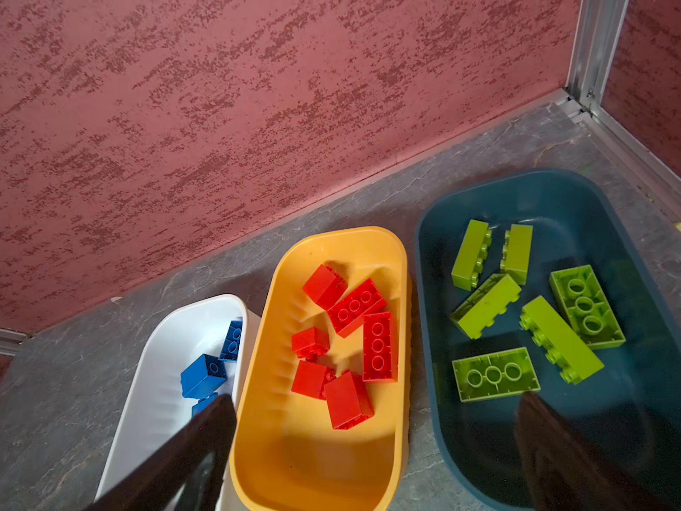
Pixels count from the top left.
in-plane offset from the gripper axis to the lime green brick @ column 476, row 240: 11 centimeters to the right, 4 centimeters down.
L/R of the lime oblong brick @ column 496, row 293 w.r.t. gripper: Right.
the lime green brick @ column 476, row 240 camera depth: 30 centimeters.
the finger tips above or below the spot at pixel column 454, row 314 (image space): Below.
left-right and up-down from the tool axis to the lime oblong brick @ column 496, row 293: 12 centimeters to the right, 7 centimeters down.
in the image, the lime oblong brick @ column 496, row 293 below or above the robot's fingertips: Above.
